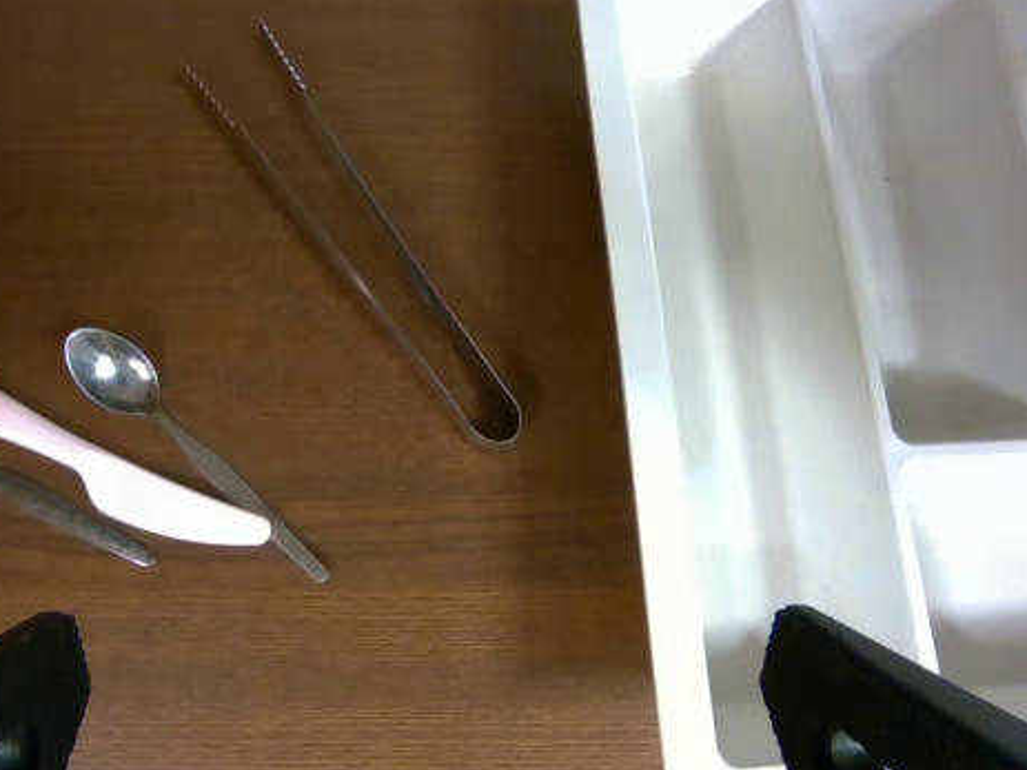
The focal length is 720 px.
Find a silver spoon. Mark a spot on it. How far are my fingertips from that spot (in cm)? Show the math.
Where the fingertips would meet: pixel (422, 650), depth: about 9.5 cm
Silver spoon: pixel (109, 367), depth: about 28.2 cm
Forward = object depth - fingertip depth = 28.2 - 9.5 = 18.7 cm
Right of the fingertips: about -12.5 cm
Down from the fingertips: about -4.5 cm
Total distance = sqrt(forward^2 + right^2 + down^2) = sqrt(18.7^2 + (-12.5)^2 + (-4.5)^2) = 22.9 cm
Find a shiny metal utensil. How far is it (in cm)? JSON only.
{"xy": [495, 429], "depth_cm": 30.0}
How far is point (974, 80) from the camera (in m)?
0.300
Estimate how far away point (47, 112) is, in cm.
32.8
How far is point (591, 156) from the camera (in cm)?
32.9
